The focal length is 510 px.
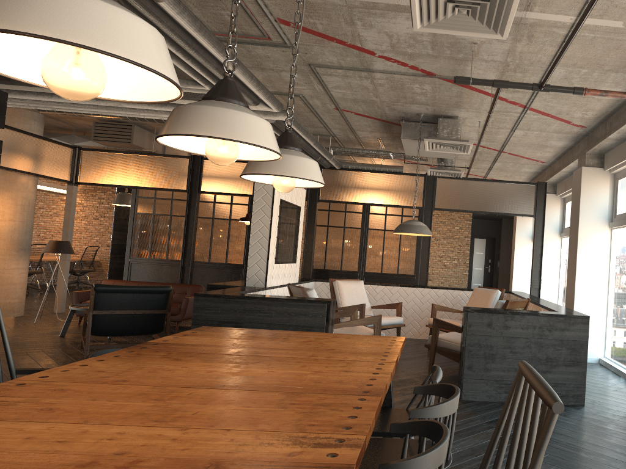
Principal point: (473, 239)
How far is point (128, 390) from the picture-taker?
156cm

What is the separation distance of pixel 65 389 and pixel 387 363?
1100 millimetres

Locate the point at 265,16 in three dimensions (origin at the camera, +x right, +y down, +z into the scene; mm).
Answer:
(-1667, -1781, 4049)

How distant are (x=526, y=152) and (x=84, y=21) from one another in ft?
25.3

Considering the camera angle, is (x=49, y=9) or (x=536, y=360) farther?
(x=536, y=360)

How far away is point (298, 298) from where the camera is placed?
15.1ft

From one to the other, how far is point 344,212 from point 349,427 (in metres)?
8.73

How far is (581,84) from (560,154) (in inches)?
127

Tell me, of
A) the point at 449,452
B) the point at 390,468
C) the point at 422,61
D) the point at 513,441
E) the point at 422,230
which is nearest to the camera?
the point at 513,441

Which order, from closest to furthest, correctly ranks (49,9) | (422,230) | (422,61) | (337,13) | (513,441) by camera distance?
(49,9) < (513,441) < (337,13) < (422,61) < (422,230)

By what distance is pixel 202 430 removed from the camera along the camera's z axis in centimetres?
127

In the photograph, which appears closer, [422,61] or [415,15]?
[415,15]

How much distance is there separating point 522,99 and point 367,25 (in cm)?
211

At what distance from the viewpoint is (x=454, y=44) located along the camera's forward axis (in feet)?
14.2

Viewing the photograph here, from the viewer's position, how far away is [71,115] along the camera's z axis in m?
6.31

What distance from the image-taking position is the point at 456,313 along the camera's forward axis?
8051 mm

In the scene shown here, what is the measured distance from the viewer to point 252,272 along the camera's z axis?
5.63 meters

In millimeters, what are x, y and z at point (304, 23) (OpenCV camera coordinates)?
(-1389, -1759, 4135)

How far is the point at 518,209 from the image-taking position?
8.96 metres

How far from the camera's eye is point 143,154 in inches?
334

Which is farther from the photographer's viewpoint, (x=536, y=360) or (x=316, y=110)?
(x=316, y=110)

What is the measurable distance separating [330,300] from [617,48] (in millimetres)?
3304

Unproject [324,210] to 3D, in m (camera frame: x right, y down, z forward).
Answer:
(-2.86, -0.56, 9.72)
